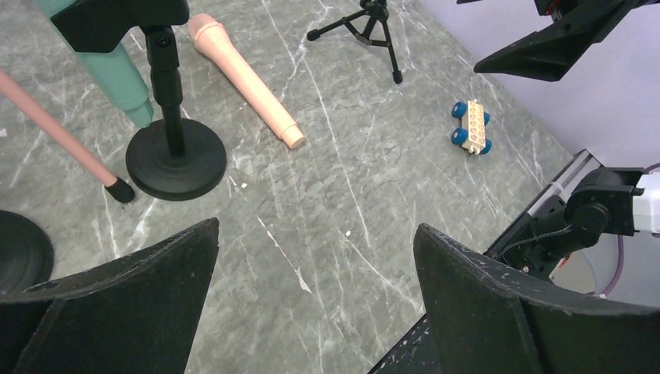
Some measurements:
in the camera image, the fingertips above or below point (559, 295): Above
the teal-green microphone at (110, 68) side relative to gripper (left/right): Left
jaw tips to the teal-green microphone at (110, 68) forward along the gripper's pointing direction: 6 inches
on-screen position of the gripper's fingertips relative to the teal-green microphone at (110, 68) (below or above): Below
